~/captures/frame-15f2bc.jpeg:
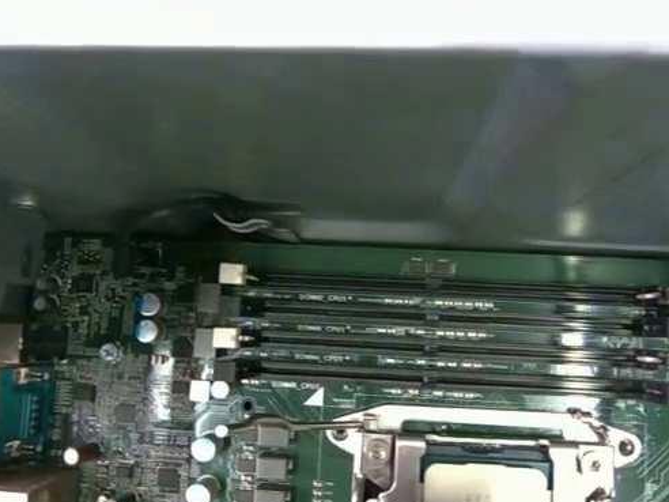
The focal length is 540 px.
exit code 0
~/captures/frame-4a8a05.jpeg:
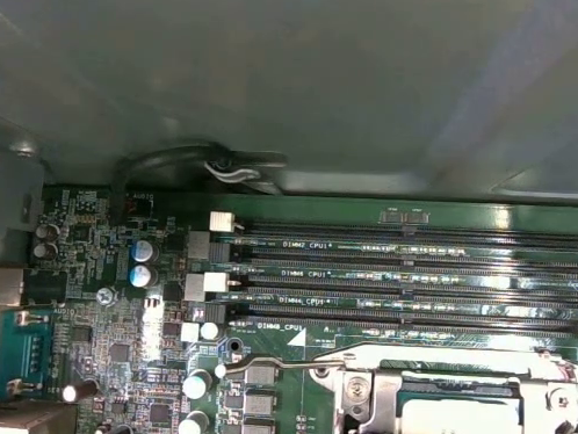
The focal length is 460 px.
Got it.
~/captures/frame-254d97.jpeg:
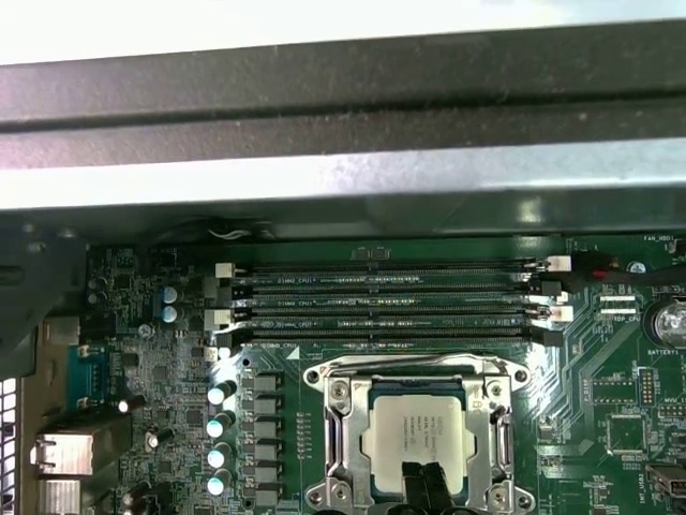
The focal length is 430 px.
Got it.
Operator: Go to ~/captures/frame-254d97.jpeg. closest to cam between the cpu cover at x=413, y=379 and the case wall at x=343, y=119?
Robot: the case wall
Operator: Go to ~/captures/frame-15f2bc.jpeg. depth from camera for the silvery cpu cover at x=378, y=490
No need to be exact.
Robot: roughly 17 centimeters
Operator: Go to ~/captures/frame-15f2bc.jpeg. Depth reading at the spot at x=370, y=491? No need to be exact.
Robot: roughly 17 centimeters
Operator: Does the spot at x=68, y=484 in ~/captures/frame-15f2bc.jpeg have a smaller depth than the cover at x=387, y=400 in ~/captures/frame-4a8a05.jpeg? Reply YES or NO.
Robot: NO
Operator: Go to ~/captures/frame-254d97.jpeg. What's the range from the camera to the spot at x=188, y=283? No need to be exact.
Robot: roughly 21 centimeters
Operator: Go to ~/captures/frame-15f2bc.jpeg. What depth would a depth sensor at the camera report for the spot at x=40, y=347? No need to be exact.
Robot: roughly 17 centimeters
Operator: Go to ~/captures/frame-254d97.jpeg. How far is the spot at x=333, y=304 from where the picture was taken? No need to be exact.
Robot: roughly 20 centimeters
